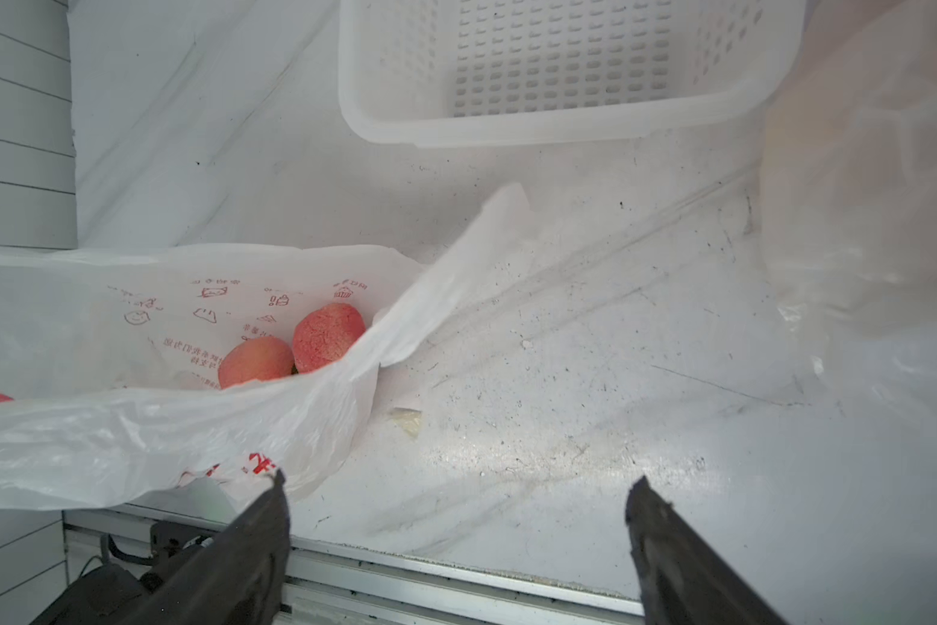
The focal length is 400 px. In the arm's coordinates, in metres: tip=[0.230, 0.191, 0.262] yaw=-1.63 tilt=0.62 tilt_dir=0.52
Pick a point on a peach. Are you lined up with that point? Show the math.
Peach: pixel (329, 329)
Going straight down, the gripper lands at: (575, 359)
Offset right in the image ≈ -0.180 m
Offset up in the image ≈ 0.022 m
Image right, in the arm's axes = (cos(yaw), sin(yaw)) = (cos(-1.63), sin(-1.63)) = (-0.059, -0.998)
Image up, in the arm's axes = (-sin(yaw), cos(yaw)) = (0.998, -0.059)
Move = offset right · image right + offset up · image up = -0.180 · (-0.059, -0.998) + 0.022 · (0.998, -0.059) = (0.033, 0.178) m
Goal = tip + move = (0.230, 0.191) + (0.033, 0.178) = (0.263, 0.369) m
Distance to move = √(0.033² + 0.178²) = 0.181 m
Lined up (within 0.02 m)? 0.181 ≥ 0.02, so no
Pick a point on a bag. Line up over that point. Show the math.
Bag: pixel (908, 163)
Going straight down, the gripper lands at: (575, 359)
Offset right in the image ≈ 0.142 m
Offset up in the image ≈ 0.097 m
Image right, in the arm's axes = (cos(yaw), sin(yaw)) = (cos(-1.63), sin(-1.63)) = (-0.059, -0.998)
Image up, in the arm's axes = (-sin(yaw), cos(yaw)) = (0.998, -0.059)
Move = offset right · image right + offset up · image up = 0.142 · (-0.059, -0.998) + 0.097 · (0.998, -0.059) = (0.088, -0.147) m
Goal = tip + move = (0.230, 0.191) + (0.088, -0.147) = (0.318, 0.044) m
Distance to move = √(0.088² + (-0.147)²) = 0.171 m
Lined up already (within 0.02 m)? 0.171 ≥ 0.02, so no
